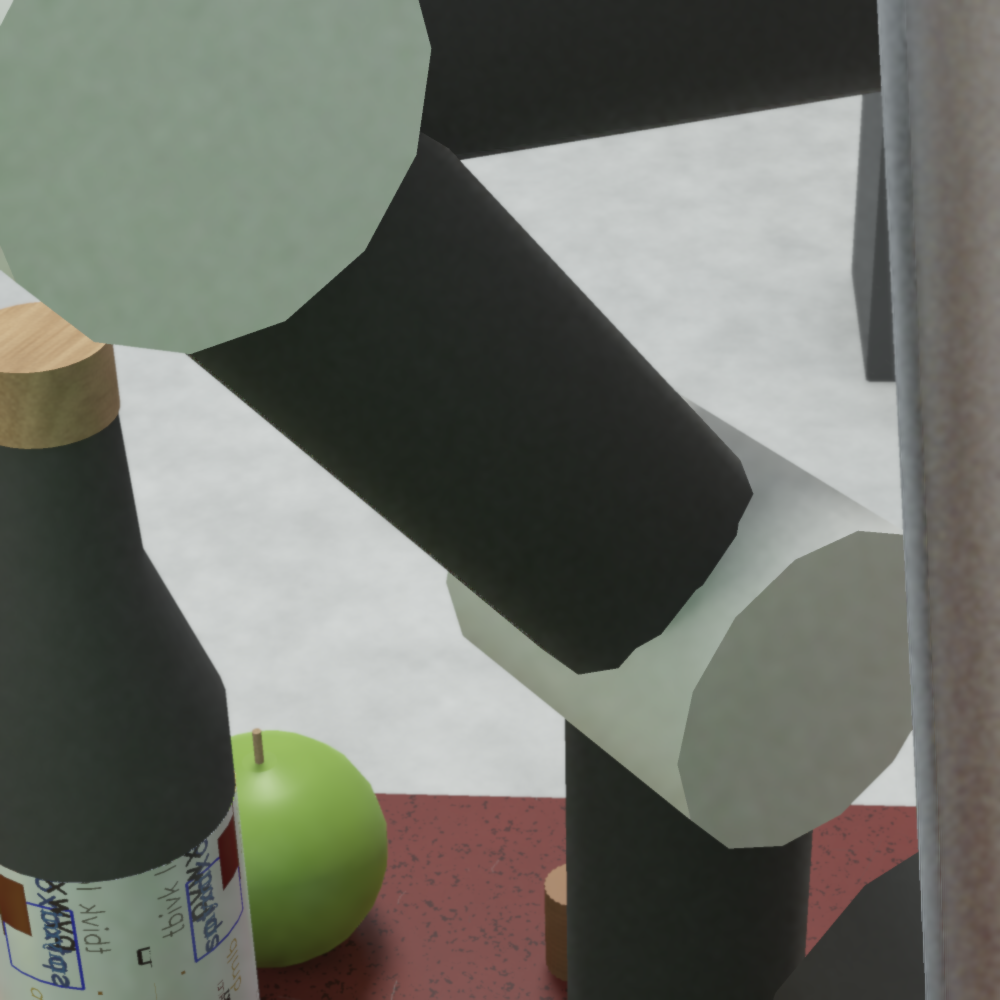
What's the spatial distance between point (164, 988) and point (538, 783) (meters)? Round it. 1.21 meters.
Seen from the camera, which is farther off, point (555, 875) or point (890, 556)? Point (555, 875).
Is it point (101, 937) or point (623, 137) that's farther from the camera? Point (623, 137).
